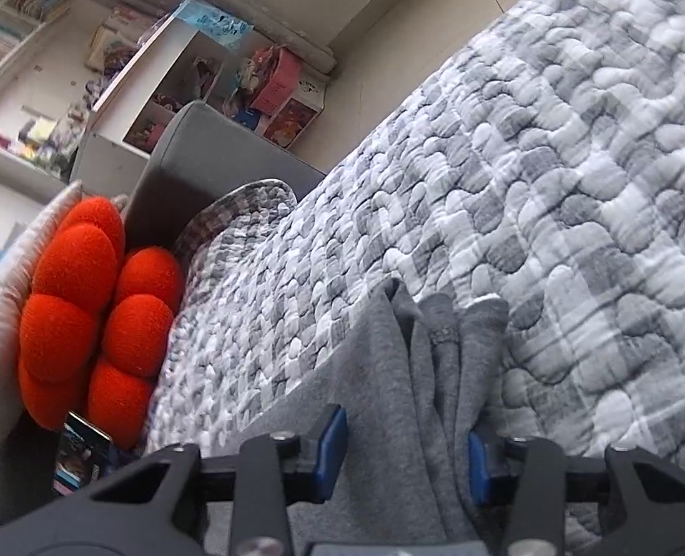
Input: what is distance of the surface at (204, 483) to the camera
A) 0.09m B) 0.05m
Output: A
Input: From where this photo was taken, how far away is the surface at (295, 471)?
A) 0.19m B) 0.02m C) 0.09m D) 0.04m
Output: C
Input: Which is at less depth: the surface at (363, 63) or the surface at (673, 408)?
A) the surface at (673, 408) B) the surface at (363, 63)
Output: A
